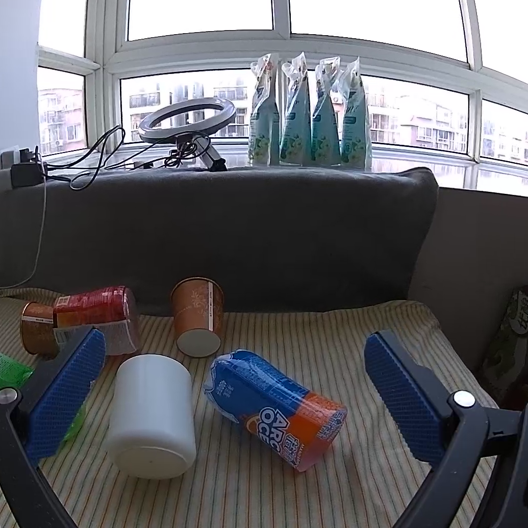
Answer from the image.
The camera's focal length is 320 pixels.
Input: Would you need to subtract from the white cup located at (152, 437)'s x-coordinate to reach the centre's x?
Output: no
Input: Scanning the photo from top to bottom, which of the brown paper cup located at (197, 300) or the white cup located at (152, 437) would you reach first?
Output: the brown paper cup
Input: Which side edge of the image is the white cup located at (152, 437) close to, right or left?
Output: left
